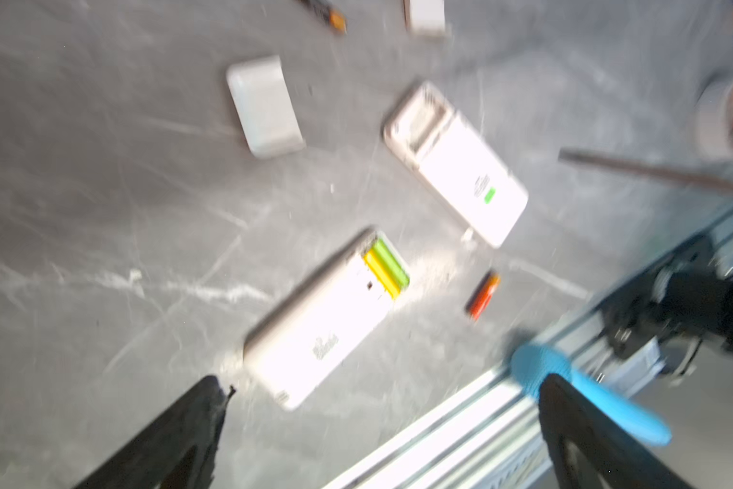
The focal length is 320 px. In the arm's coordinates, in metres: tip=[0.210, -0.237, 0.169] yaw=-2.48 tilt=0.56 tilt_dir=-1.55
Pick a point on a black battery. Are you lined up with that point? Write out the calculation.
Black battery: pixel (318, 5)
Going straight down, the gripper lands at: (304, 278)
Offset right in the image ≈ 0.010 m
Offset up in the image ≈ 0.182 m
Image right, in the arm's axes = (cos(yaw), sin(yaw)) = (cos(-2.48), sin(-2.48)) = (-0.789, -0.614)
Image up, in the arm's axes = (-sin(yaw), cos(yaw)) = (0.614, -0.789)
Move = offset right × image right + offset up × image up = 0.010 × (-0.789, -0.614) + 0.182 × (0.614, -0.789) = (0.104, -0.150) m
Target = tip + move = (0.210, -0.237) + (0.104, -0.150) = (0.314, -0.387) m
Length of the move = √(0.104² + (-0.150)²) = 0.183 m
Lined up (within 0.02 m)? 0.183 ≥ 0.02, so no
